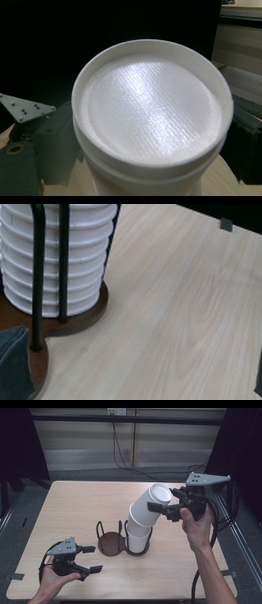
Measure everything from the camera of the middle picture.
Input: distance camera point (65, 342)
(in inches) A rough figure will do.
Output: ~10 inches
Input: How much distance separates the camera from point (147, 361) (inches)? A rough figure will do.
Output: ~10 inches
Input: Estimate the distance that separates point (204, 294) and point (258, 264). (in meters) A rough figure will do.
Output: ~0.14 meters
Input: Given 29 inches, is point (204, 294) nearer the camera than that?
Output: Yes
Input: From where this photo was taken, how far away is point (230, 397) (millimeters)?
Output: ~247 millimeters
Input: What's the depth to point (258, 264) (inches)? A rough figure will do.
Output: ~18 inches
